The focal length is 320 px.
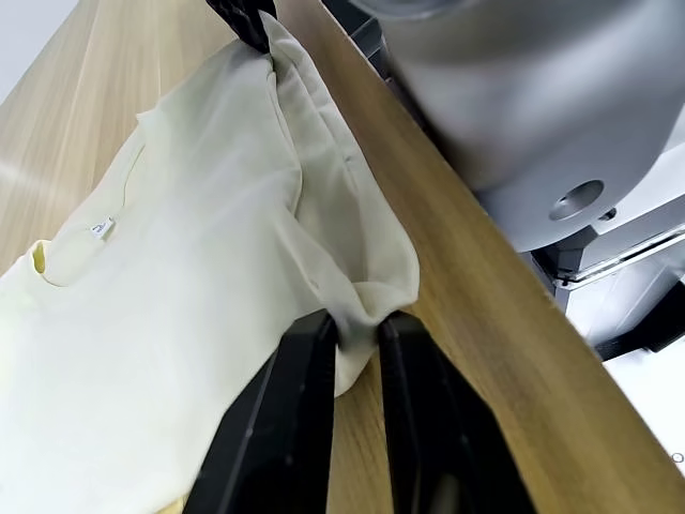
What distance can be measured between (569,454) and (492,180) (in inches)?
4.00

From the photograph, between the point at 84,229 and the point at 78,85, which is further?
the point at 78,85

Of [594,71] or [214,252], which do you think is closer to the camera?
[594,71]

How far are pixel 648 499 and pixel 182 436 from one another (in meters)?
0.145

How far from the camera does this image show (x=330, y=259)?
0.106 m

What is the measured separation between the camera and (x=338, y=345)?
0.299ft

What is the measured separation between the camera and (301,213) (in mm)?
127

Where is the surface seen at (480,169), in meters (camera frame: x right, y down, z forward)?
(0.055, -0.045, 0.135)

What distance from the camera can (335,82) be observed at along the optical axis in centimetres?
17.4

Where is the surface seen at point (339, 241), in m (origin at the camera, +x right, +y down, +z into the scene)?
(-0.003, -0.013, 0.115)

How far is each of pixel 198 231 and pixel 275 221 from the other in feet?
0.164

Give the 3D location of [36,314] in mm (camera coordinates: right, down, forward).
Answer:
(-202, 23, 210)

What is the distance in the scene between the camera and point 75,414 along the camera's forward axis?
0.158 meters

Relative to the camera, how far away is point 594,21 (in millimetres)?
88

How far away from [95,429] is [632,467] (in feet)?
0.654

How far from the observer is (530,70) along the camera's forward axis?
0.326 ft

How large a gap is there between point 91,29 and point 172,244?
1.912 ft

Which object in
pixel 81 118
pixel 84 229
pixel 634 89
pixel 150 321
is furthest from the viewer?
pixel 81 118

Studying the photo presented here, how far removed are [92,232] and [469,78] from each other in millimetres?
246

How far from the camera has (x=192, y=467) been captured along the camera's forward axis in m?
0.119

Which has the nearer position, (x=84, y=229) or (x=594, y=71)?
(x=594, y=71)

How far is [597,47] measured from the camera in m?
0.095

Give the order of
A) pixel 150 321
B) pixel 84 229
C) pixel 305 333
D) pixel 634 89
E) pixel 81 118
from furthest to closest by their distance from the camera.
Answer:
pixel 81 118, pixel 84 229, pixel 150 321, pixel 634 89, pixel 305 333
